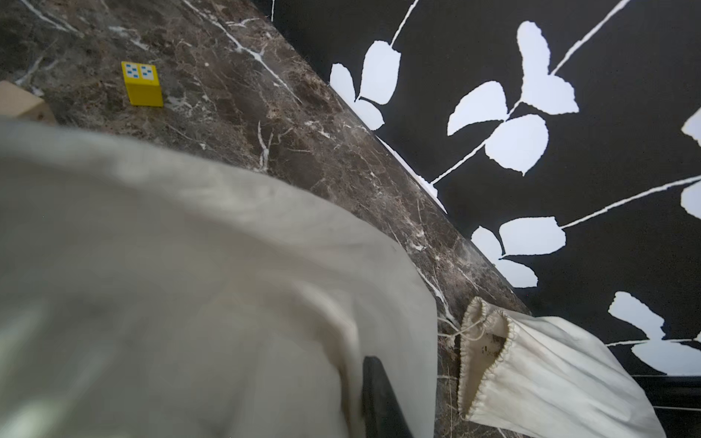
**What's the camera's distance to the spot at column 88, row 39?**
0.285 m

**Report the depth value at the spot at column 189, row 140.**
0.287 m

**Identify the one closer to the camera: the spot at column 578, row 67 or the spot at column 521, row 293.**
the spot at column 578, row 67

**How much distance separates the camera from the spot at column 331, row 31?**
0.447 m

